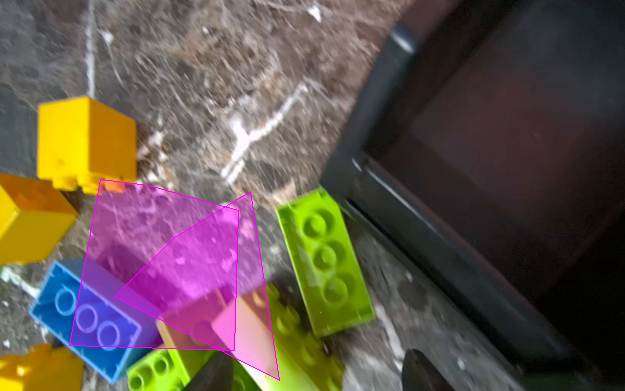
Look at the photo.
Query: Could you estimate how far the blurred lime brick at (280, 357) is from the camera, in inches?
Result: Close to 4.4 inches.
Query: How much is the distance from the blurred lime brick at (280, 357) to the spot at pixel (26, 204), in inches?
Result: Roughly 6.4 inches.
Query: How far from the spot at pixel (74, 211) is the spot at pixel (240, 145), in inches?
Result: Roughly 4.6 inches.
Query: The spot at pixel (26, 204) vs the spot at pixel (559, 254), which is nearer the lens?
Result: the spot at pixel (559, 254)
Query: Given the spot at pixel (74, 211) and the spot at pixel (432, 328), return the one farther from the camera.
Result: the spot at pixel (74, 211)
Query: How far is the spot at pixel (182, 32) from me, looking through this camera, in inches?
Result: The depth is 6.9 inches.
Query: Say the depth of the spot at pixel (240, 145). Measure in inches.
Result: Close to 6.3 inches.
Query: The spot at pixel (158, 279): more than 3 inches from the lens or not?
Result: Yes.
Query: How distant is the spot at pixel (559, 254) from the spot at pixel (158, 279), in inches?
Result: Close to 8.4 inches.
